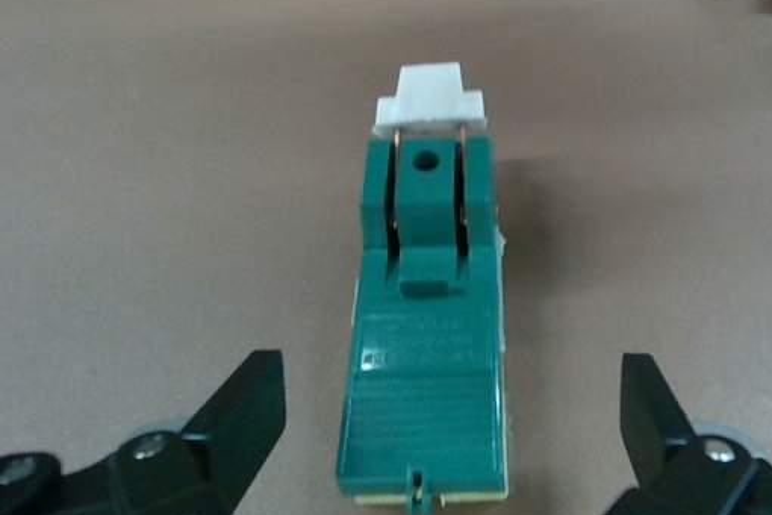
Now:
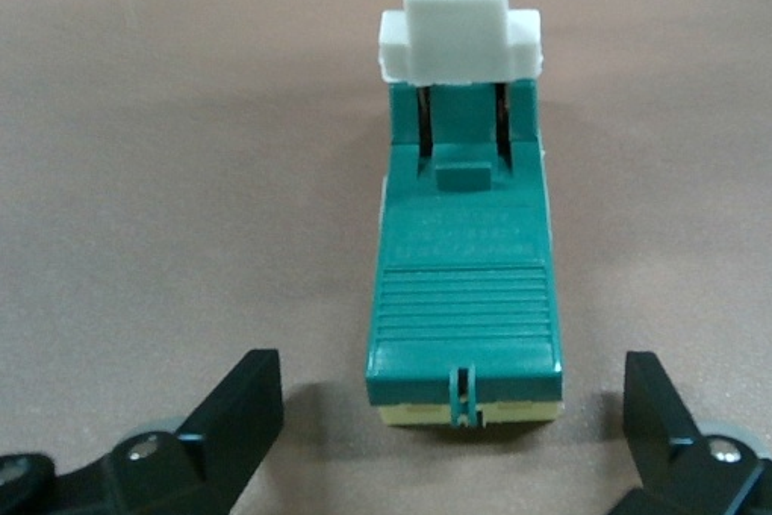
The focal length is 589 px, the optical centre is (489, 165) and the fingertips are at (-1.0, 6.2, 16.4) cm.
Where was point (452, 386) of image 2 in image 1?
[408, 487]
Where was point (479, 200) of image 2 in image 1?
[438, 307]
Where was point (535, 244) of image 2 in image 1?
[485, 350]
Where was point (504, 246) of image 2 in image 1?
[458, 352]
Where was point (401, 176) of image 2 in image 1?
[371, 280]
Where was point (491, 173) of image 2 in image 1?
[448, 282]
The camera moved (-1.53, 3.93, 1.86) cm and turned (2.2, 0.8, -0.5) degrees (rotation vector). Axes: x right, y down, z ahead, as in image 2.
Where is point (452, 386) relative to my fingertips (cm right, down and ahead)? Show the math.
In image 1: (408, 487)
Lens distortion: small
With the camera's turn undone = (408, 487) rotated by (-2.2, -0.8, 0.5) degrees = (395, 517)
Parallax in y = 517 - 386 = 131 px
Pixels from centre = 517 - 165 = 352 px
Depth = (focal length × move down - pixels from centre × move ahead) / parallax = (589 × 3.93 - 352 × 1.86) / 131 = (2314.77 - 654.72) / 131 = 1660.05 / 131 = 12.7 cm
Right of the camera = (x - centre x) × depth / focal length = (452 - 489) × 12.7 / 589 = -0.8 cm
Down from the camera = (y - centre y) × depth / focal length = (386 - 165) × 12.7 / 589 = 4.8 cm
Offset = (right, down, depth) - fingertips = (-0.8, 4.8, 12.7) - (-1.0, 6.2, 16.4) = (0.2, -1.4, -3.7) cm
Between the fingers? maybe
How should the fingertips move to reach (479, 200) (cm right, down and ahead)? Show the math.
In image 1: (438, 307)
Lens distortion: small
With the camera's turn undone = (438, 307) rotated by (-2.2, -0.8, 0.5) degrees = (428, 331)
Parallax in y = 331 - 200 = 131 px
Pixels from centre = 331 - 165 = 166 px
Depth = (focal length × move down - pixels from centre × move ahead) / parallax = (589 × 3.93 - 166 × 1.86) / 131 = (2314.77 - 308.76) / 131 = 2006.01 / 131 = 15.3 cm
Right of the camera = (x - centre x) × depth / focal length = (479 - 489) × 15.3 / 589 = -0.3 cm
Down from the camera = (y - centre y) × depth / focal length = (200 - 165) × 15.3 / 589 = 0.9 cm
Offset = (right, down, depth) - fingertips = (-0.3, 0.9, 15.3) - (-1.0, 6.2, 16.4) = (0.7, -5.3, -1.1) cm
Between the fingers? no
